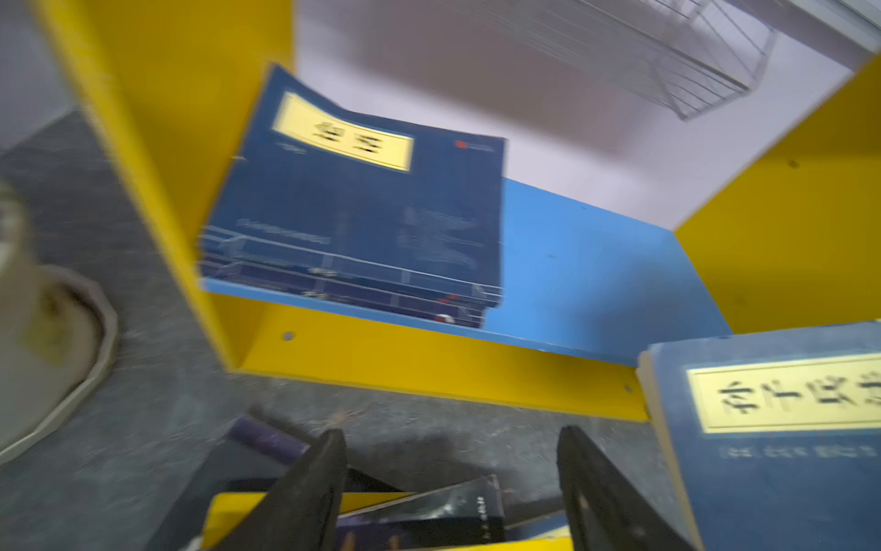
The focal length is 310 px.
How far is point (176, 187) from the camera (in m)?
0.148
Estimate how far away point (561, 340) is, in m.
0.254
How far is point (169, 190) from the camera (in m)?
0.145
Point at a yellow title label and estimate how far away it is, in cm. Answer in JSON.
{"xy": [304, 123], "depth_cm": 22.4}
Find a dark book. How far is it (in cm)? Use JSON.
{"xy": [362, 199], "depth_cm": 21.6}
